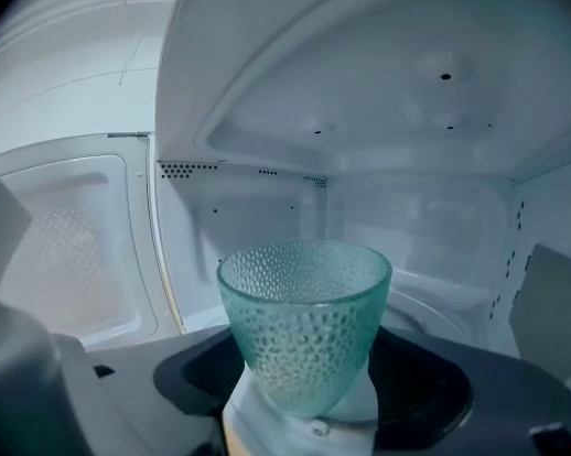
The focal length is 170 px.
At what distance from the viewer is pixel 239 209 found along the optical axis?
0.211 meters

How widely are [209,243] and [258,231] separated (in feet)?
0.227

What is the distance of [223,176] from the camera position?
18.7cm

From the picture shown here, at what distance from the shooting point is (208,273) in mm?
191

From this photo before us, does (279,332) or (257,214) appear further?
(257,214)

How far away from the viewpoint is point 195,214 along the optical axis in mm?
173

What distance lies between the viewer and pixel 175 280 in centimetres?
16.3

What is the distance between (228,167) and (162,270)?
0.440 feet

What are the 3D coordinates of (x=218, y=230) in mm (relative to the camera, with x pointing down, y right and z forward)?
(3, -80, 196)

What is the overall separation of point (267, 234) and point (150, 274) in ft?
0.511

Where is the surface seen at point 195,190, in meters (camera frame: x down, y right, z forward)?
(-0.041, -0.096, 0.169)

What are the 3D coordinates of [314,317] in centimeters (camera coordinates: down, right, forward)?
(2.5, 0.8, 4.2)

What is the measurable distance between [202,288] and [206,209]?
0.092 m

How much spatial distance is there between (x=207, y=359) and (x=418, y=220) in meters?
0.265

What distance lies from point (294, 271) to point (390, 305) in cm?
15.5

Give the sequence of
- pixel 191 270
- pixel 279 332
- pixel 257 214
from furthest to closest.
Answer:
pixel 257 214 > pixel 191 270 > pixel 279 332

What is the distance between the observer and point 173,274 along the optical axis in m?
0.161

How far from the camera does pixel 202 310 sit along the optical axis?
0.182 metres

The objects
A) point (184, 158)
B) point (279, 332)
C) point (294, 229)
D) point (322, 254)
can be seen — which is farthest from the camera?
point (294, 229)

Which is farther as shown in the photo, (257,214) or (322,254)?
(257,214)

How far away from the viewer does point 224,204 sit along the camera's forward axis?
0.195 m

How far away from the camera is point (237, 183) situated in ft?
0.662

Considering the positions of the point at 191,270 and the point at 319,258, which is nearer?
the point at 319,258
